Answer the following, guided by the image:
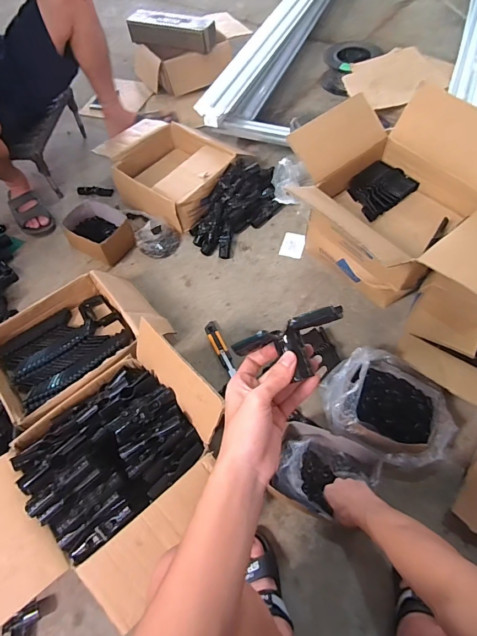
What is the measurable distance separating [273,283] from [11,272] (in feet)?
2.681

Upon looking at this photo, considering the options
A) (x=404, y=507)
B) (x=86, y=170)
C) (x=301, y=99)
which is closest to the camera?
(x=404, y=507)

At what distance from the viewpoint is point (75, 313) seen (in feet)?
3.373

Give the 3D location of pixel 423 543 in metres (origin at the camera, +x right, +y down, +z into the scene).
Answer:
(0.235, 0.287, 0.489)

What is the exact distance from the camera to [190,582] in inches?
13.32

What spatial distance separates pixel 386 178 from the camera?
1040 millimetres

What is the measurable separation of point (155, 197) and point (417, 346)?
0.875m

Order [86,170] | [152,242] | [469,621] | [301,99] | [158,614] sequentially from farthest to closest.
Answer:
[301,99] → [86,170] → [152,242] → [469,621] → [158,614]

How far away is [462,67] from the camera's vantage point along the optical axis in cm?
126.7

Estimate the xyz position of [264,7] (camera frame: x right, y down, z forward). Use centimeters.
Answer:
(13.5, -164.5, 203.6)

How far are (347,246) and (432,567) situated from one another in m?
0.703

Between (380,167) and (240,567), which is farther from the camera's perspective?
(380,167)

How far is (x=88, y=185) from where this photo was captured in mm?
1426

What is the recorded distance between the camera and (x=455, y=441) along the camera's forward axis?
84.2cm

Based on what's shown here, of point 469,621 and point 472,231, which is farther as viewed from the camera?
point 472,231

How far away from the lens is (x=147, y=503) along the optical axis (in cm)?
71.4

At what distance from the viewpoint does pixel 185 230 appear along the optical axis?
1.231 m

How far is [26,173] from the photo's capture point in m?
1.389

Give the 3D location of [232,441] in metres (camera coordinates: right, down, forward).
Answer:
(-0.006, 0.122, 0.377)

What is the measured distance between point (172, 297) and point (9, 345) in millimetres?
442

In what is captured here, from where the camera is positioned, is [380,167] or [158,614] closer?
[158,614]

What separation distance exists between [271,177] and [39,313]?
2.652 feet

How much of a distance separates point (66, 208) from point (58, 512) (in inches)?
40.50
